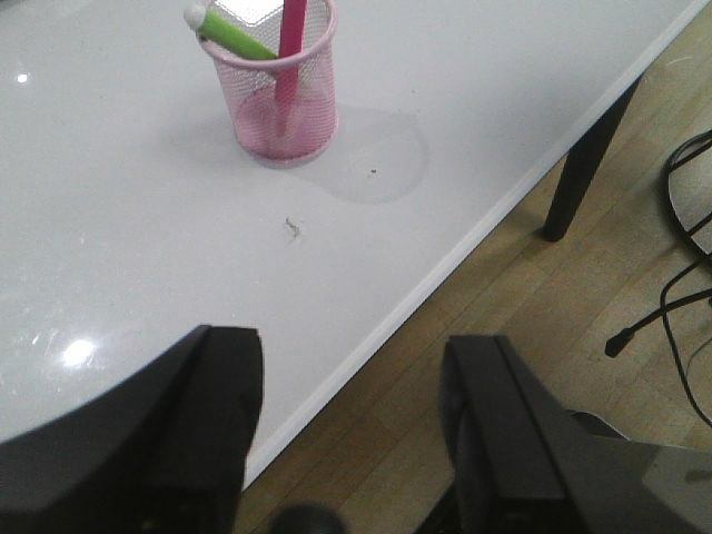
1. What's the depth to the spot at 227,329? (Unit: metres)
0.114 m
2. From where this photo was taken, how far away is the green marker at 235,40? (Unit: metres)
0.344 m
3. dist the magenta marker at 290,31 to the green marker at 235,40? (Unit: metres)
0.038 m
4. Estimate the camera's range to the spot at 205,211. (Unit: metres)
0.386 m
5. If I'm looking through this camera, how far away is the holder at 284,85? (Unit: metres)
0.340 m
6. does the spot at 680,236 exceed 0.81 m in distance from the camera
yep
